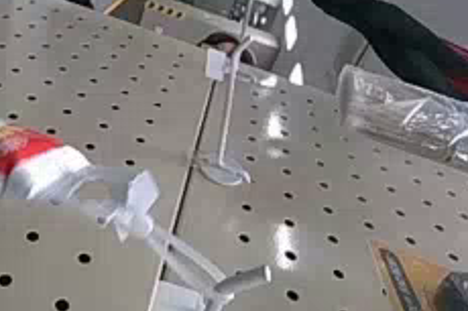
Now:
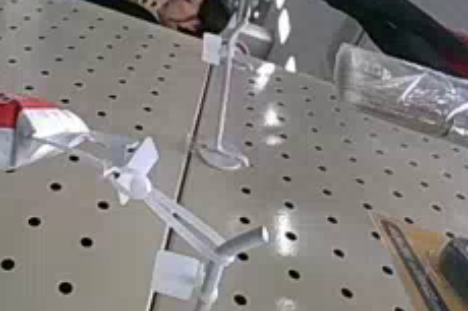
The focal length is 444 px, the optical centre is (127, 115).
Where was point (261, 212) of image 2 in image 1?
[261, 230]
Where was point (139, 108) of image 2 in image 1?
[141, 120]
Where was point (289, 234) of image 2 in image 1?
[289, 254]
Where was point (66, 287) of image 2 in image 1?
[62, 305]
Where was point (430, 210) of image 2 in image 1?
[432, 230]
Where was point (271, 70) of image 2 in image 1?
[276, 82]
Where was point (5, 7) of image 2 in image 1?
[10, 14]
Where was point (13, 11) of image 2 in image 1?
[18, 18]
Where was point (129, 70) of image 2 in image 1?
[132, 80]
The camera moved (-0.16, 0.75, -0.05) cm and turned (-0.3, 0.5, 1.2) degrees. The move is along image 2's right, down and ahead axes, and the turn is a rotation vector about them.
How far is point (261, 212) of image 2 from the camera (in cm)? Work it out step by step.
Same point in image 1: (261, 230)
Lens distortion: small
Without the rotation = (261, 230) rotated by (0.3, -0.5, -1.2) degrees = (259, 224)
Parallax in y = 224 - 212 = 12 px
Pixels from centre = 224 - 115 = 109 px
Depth = (focal length × move down - pixels from centre × move ahead) / parallax = (444 × 0.75 - 109 × (-0.05)) / 12 = (333 - (-5.45)) / 12 = 338.45 / 12 = 28.2 cm
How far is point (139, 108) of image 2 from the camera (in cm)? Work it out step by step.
Same point in image 1: (141, 120)
Lens distortion: small
Without the rotation = (141, 120) rotated by (0.3, -0.5, -1.2) degrees = (137, 117)
Parallax in y = 117 - 108 = 9 px, too small to triangulate
Depth by eye ≈ 34.3 cm
